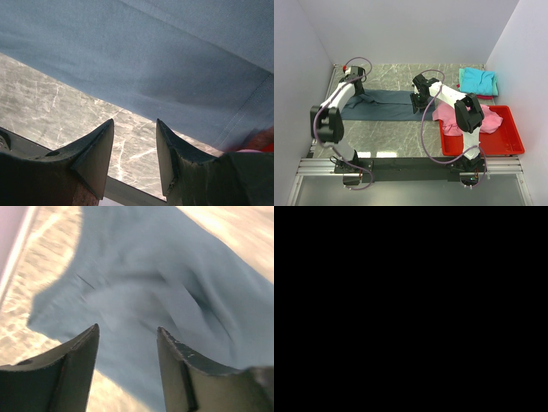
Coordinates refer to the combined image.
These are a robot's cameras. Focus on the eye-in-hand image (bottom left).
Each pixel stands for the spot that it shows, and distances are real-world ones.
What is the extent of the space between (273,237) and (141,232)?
0.15 metres

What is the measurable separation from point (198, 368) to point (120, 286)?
0.620 feet

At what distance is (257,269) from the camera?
0.695 feet

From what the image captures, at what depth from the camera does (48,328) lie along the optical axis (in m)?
0.26

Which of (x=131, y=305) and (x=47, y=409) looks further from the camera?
(x=131, y=305)

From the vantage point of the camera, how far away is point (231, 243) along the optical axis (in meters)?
0.21

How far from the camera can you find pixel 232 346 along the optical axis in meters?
0.23

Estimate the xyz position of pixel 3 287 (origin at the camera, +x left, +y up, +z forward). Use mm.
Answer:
(213, 33, 285)

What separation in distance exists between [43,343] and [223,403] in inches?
11.83

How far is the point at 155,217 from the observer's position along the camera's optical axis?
0.729 feet

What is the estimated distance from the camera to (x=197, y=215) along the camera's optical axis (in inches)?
8.39

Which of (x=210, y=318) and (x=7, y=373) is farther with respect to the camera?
(x=210, y=318)

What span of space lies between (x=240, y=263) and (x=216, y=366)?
18.4 centimetres

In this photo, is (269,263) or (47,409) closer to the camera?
(47,409)

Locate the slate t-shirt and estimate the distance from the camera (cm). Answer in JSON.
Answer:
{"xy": [173, 279], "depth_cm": 23.2}

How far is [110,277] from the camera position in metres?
0.24

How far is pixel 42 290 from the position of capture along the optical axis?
26.9 cm

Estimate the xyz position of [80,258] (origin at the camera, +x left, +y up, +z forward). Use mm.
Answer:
(78, 69, 247)
